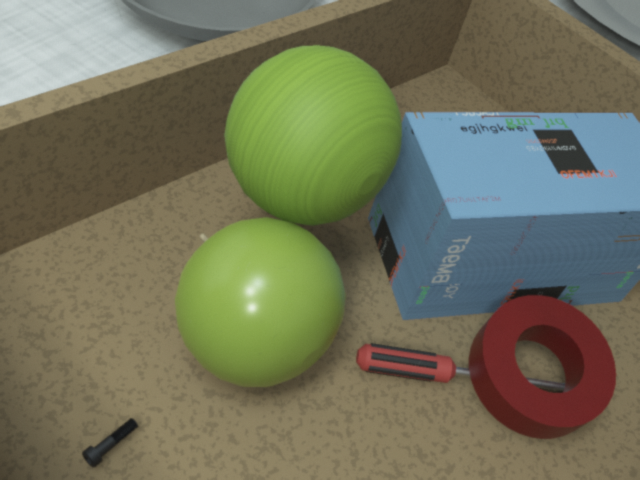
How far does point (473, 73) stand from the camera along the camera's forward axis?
0.492 meters

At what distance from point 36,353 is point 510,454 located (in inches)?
8.22

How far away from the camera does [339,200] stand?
282mm

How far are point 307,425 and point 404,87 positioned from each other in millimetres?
255

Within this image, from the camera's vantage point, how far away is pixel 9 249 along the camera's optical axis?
0.336m

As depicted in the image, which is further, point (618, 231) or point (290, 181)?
point (618, 231)

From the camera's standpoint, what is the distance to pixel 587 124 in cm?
35.8

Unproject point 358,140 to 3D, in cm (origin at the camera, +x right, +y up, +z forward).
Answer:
(1.4, 3.7, 27.0)

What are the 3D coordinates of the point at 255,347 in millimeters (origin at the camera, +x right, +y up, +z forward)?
(-24, -40, 270)

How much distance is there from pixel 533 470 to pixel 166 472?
156mm

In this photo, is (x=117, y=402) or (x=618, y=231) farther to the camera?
(x=618, y=231)

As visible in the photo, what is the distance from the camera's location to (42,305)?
1.054 ft

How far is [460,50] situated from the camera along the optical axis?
492mm

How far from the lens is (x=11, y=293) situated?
0.322 metres

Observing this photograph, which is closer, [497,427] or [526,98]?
[497,427]

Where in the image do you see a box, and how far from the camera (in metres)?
(510, 211), 0.306 metres

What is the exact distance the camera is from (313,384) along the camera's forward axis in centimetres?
32.1

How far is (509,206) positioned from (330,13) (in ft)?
0.500
